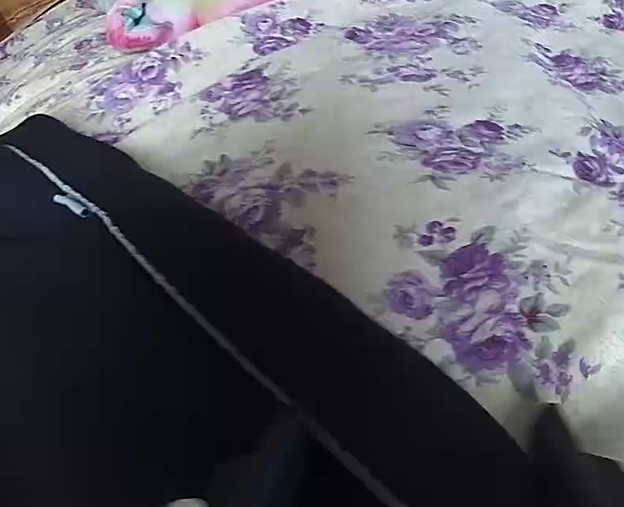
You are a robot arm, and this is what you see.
What depth would a depth sensor at the camera report for the point at [463, 417]?

~10.3 centimeters

What depth would a depth sensor at the camera report for the point at [501, 397]?

~11.0 centimeters

What depth would a depth sensor at the camera report for the point at [288, 156]?

~19.7 centimeters

What depth would a depth sensor at the camera report for the point at [154, 105]?

~25.4 centimeters

What depth would a depth sensor at the camera report for the point at [392, 149]?

~18.8 centimeters

What depth would a depth sensor at the camera report for the point at [372, 44]?

~25.6 centimeters

Depth reading at the point at [587, 378]?

~10.7 centimeters

